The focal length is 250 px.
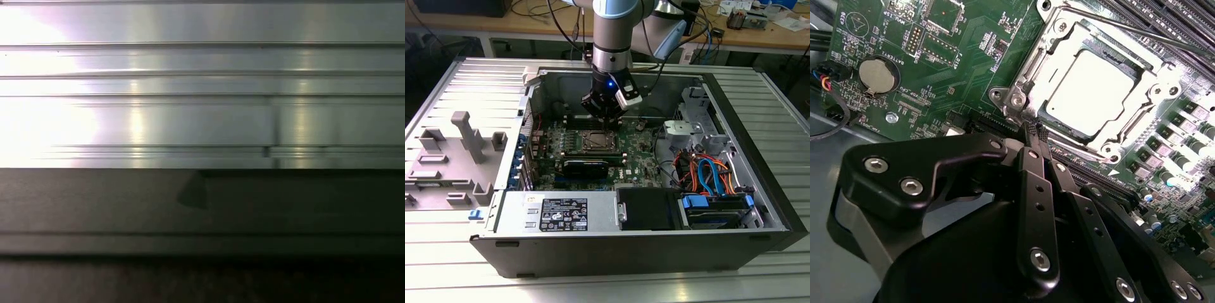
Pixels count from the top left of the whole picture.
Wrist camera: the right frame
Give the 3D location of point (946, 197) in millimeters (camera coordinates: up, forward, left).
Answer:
(-20, 102, 27)

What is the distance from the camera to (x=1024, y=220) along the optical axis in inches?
2.93

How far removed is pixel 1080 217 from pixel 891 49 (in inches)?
5.30

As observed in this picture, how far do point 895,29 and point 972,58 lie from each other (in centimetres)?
4.5

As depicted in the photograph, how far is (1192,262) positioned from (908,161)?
23.9cm

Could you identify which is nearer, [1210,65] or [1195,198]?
[1210,65]

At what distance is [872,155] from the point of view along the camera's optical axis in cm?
7.5

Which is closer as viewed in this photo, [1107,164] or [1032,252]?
[1032,252]

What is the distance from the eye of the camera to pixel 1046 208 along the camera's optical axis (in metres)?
0.084

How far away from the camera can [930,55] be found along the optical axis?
14.3 cm

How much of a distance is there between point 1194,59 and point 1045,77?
0.286 ft

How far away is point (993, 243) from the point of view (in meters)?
0.072

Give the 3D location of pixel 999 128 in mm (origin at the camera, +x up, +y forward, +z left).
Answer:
(13, 163, 8)

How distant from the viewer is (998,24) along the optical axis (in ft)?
0.445

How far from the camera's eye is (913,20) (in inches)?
5.29

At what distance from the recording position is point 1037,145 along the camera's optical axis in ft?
0.450

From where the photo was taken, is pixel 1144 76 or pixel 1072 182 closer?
pixel 1072 182

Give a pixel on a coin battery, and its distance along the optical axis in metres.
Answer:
(878, 76), 0.143 metres
